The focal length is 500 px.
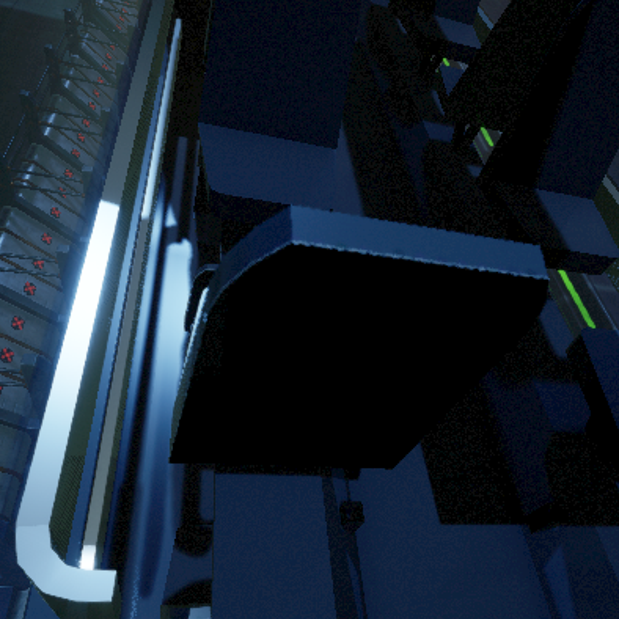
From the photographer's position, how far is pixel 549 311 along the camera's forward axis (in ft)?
7.26

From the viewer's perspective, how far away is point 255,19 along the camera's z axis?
5.84 feet

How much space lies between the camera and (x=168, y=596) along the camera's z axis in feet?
7.80

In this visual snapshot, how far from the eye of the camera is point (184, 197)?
522 cm

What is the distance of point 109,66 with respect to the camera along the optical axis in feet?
27.7

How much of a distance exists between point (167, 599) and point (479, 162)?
2.93m

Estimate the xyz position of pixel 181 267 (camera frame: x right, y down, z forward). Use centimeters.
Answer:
(-112, -34, 452)

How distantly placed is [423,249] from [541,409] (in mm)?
1511

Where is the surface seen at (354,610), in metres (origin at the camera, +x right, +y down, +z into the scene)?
(0.12, 0.80, 1.25)

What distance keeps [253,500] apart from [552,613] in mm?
999

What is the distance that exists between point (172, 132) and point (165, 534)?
4.55 m

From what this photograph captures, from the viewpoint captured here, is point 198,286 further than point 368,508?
Yes

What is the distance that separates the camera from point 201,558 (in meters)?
2.54

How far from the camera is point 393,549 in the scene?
4.80 feet

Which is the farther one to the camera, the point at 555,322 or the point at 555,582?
the point at 555,322

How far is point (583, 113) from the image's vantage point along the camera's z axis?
210cm

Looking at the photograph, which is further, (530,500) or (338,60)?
(338,60)

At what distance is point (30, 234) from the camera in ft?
17.7

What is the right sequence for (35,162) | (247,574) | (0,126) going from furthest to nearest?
1. (0,126)
2. (35,162)
3. (247,574)

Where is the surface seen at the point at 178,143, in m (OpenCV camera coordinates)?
(-1.44, -1.79, 5.84)

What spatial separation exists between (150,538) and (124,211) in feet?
6.91

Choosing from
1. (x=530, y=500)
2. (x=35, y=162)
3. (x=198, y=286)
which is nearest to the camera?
(x=530, y=500)

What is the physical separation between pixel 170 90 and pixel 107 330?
3.27 meters
